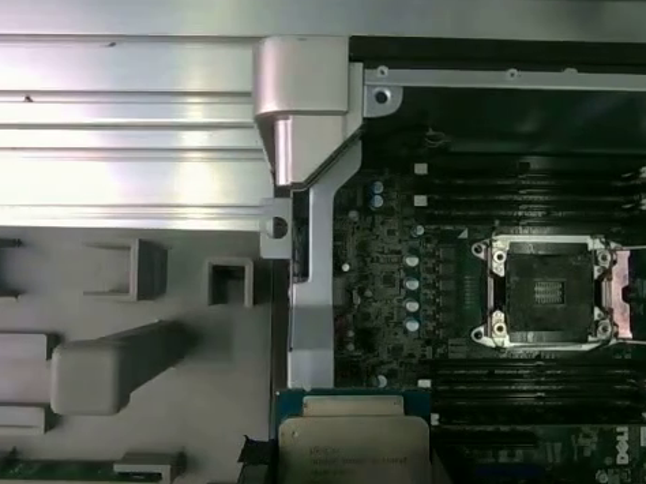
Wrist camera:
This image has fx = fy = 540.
- Tell me how far into the scene the spot at pixel (229,346) sits, measured from the camera. Measure in millimeters.
- Approx. 359 millimetres.
- what depth is the motherboard socket seen at (548,291) at
Measure in millimeters.
- Approx. 353 millimetres.
- I need the actual distance from the spot at pixel (165,379) to the motherboard socket seen at (548,291), not the on-screen one. Measure in millimeters.
- Approx. 260 millimetres.
